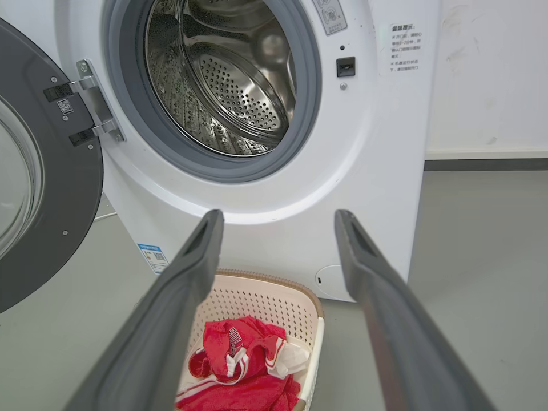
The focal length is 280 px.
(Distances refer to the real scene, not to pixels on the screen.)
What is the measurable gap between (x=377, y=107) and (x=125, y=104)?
0.41m

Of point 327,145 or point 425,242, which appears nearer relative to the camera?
point 327,145

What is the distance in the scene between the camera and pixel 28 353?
665 mm

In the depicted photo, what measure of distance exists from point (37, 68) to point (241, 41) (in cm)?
47.3

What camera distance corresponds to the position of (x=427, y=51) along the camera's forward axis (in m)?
0.30

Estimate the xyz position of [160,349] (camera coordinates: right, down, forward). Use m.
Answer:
(-0.026, 0.033, 0.063)

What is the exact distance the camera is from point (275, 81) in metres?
0.76

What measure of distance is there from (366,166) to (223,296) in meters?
0.39

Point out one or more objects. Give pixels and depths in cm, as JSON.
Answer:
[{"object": "metal hinge", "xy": [96, 103], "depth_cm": 47.2}]

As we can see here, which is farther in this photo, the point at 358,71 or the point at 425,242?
the point at 425,242

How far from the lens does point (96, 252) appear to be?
3.108 feet

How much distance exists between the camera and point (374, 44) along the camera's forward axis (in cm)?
31.3

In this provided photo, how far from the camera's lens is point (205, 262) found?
9.0 cm

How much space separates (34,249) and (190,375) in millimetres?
349

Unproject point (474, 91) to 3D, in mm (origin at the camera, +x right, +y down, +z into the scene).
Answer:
(580, -330, 799)

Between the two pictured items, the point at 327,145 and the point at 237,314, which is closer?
the point at 327,145

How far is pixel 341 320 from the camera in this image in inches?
23.50

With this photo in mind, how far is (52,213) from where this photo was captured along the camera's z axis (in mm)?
451
